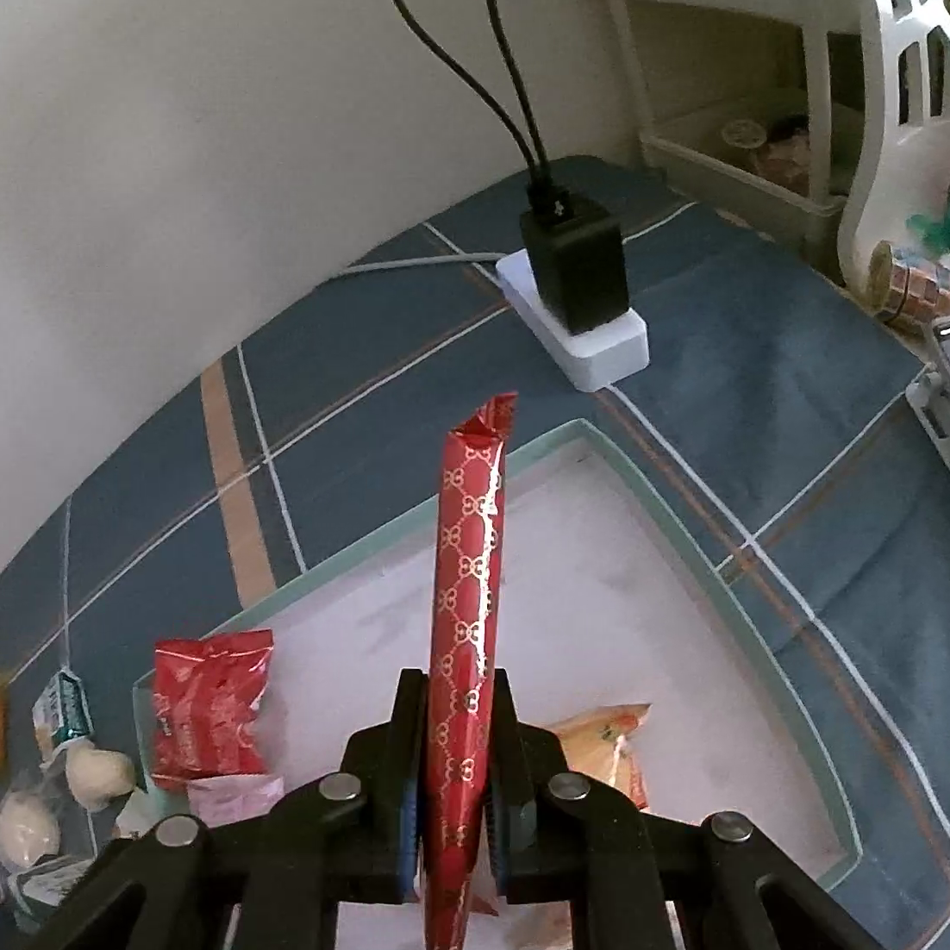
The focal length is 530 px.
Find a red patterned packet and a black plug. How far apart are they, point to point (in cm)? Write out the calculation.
Red patterned packet: pixel (477, 448), depth ≈ 9.1 cm
Black plug: pixel (572, 238), depth ≈ 21.0 cm
Difference in the image plane ≈ 13.5 cm
Depth difference = 21.0 - 9.1 = 11.9 cm
Distance = √(difference in the image plane² + depth difference²) = √(13.5² + 11.9²) = 18.0 cm
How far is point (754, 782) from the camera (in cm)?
17.3
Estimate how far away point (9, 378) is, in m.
0.336
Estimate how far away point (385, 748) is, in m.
0.091
